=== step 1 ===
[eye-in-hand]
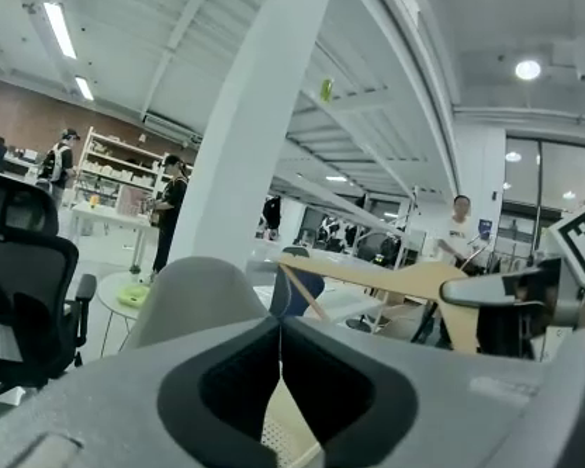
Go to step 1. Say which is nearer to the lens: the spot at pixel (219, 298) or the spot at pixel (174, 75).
The spot at pixel (219, 298)
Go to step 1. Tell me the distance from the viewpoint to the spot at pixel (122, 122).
Roughly 12 ft
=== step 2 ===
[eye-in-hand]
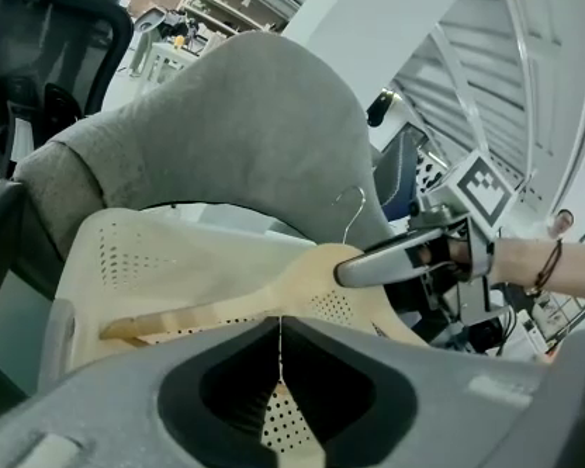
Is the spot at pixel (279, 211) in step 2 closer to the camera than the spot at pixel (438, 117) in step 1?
Yes
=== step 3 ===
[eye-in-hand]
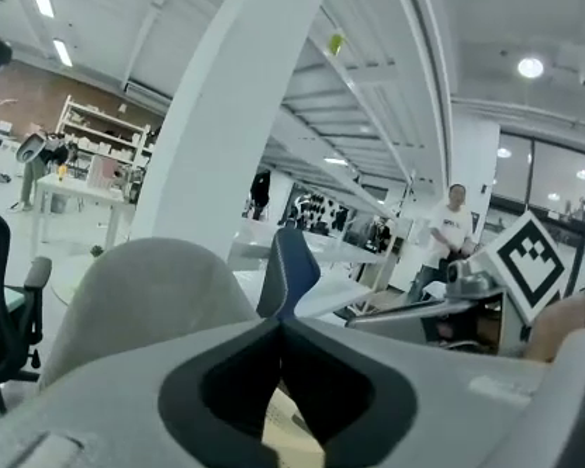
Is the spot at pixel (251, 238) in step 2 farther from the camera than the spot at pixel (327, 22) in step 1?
No
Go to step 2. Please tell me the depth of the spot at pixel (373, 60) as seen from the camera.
Roughly 1 ft
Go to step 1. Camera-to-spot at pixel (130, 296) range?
Roughly 3 ft
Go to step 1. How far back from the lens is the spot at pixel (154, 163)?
Roughly 14 ft
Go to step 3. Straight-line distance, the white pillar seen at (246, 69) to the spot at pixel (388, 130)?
Roughly 11 ft
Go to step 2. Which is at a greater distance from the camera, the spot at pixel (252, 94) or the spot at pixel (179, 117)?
The spot at pixel (252, 94)
